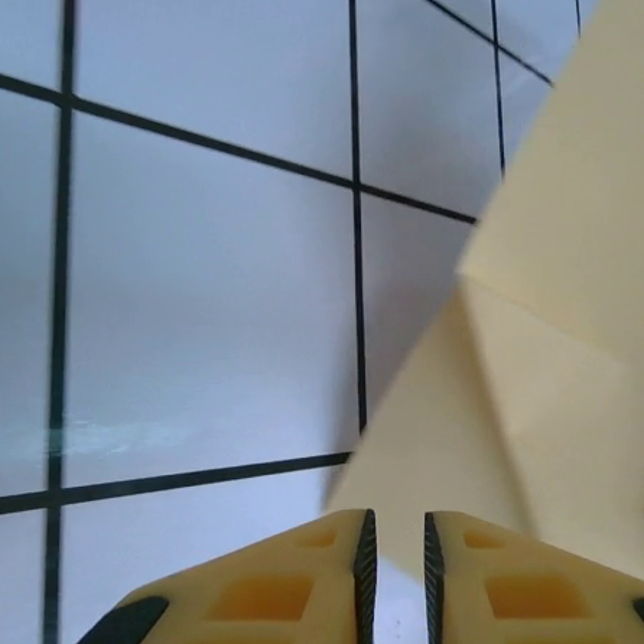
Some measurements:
Query: wrist cam says up or down from the gripper axis for the paper at x=627, y=266? Return JSON.
Result: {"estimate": "up"}
Query: What is the depth value of the paper at x=627, y=266 (meters)? Return JSON.
Result: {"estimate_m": 0.157}
Query: How far does the paper at x=627, y=266 sit to either side of the jaws (meters)? Return JSON. Count right as positive.
Result: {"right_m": 0.063}
